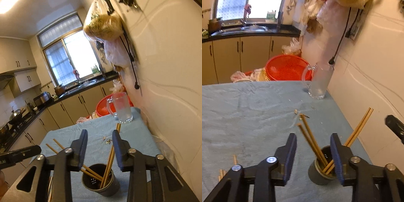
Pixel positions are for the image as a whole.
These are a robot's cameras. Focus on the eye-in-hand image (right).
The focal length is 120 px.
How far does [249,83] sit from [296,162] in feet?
1.366

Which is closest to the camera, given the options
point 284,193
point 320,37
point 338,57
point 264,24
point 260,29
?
point 284,193

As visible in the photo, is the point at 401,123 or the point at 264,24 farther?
the point at 264,24

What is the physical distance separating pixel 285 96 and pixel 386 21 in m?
0.555

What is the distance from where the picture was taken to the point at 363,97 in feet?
1.711

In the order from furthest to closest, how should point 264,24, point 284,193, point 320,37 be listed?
point 264,24
point 320,37
point 284,193

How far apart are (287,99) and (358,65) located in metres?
0.380

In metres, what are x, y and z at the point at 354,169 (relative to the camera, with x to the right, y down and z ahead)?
(0.035, 0.048, 0.068)

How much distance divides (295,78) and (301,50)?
51.3 cm

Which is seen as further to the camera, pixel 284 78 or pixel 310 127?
pixel 284 78

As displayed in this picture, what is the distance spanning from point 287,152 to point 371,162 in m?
0.397

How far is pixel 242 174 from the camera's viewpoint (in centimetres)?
6.4

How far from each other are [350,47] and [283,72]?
0.572m

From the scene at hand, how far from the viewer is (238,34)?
1070 mm

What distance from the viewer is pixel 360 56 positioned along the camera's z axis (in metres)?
0.509

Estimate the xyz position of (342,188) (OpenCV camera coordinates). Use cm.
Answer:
(10.8, 24.8, 26.2)

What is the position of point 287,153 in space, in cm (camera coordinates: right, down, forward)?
(-1.3, 4.1, 8.8)

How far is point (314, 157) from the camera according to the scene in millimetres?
331

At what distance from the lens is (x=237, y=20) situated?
1360 mm

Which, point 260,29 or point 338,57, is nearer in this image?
point 338,57

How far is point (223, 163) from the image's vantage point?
0.247 m

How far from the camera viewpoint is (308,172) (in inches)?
11.25

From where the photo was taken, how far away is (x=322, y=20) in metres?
0.569
